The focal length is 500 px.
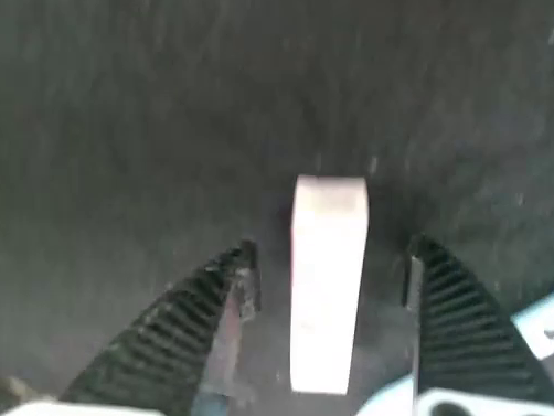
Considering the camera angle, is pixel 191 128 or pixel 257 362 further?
pixel 257 362

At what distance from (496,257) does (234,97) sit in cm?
8.3

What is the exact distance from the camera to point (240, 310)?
0.420 ft

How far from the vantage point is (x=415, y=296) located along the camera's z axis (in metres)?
0.118

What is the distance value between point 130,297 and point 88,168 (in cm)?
5.3

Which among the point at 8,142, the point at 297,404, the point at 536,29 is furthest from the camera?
the point at 297,404

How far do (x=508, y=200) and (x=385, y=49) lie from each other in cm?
5.1

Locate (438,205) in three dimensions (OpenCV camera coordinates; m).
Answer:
(0.042, -0.001, 0.127)

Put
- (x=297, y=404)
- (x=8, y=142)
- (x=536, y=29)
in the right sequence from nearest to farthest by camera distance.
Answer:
(x=536, y=29), (x=8, y=142), (x=297, y=404)

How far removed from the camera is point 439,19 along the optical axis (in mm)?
99

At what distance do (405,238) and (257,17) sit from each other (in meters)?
0.071

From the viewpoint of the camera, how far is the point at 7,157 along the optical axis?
0.144m

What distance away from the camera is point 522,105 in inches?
4.18

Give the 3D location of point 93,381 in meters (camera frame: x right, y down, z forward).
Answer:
(-0.032, 0.031, 0.092)

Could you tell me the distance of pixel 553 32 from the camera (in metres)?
0.096

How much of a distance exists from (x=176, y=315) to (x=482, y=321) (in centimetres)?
6.3

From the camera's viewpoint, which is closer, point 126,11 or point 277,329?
point 126,11

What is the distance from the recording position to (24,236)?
0.164 metres

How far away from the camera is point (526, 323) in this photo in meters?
0.145

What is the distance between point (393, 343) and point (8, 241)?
0.429 ft

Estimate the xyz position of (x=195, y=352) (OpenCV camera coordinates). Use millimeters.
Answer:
(-16, 28, 98)

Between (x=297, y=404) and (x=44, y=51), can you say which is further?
(x=297, y=404)

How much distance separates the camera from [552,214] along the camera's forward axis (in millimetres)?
124
